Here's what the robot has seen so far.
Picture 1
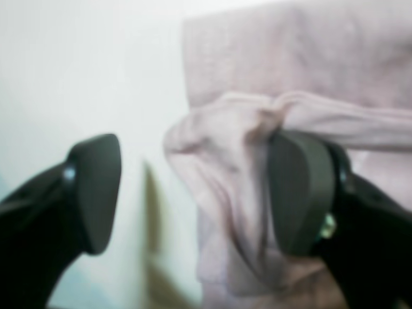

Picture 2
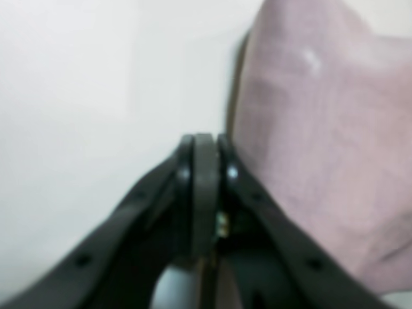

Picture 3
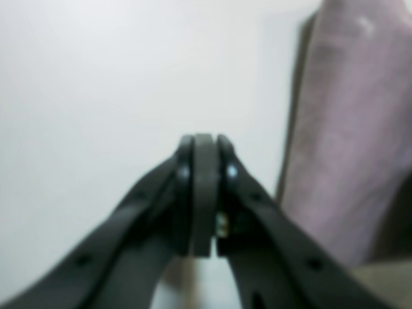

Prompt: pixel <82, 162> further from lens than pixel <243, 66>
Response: nope

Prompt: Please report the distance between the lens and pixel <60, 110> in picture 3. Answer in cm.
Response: approx. 11.8 centimetres

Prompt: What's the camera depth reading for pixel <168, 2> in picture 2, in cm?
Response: approx. 10.7 centimetres

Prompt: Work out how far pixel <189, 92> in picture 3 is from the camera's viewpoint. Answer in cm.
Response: approx. 13.8 centimetres

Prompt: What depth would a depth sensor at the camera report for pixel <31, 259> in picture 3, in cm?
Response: approx. 11.4 centimetres

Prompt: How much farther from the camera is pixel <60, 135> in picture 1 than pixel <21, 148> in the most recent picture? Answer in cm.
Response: 2.5 centimetres

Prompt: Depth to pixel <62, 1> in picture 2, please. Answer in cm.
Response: approx. 9.3 centimetres

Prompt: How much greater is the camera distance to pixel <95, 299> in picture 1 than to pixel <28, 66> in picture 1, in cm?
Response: approx. 2.8 centimetres

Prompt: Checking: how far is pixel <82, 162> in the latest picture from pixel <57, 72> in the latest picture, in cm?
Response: approx. 3.7 centimetres

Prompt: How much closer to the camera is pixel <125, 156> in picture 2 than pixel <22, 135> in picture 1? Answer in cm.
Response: 4.1 centimetres

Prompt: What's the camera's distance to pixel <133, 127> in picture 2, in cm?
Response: approx. 10.4 centimetres

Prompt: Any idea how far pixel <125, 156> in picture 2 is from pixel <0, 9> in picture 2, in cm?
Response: approx. 5.7 centimetres

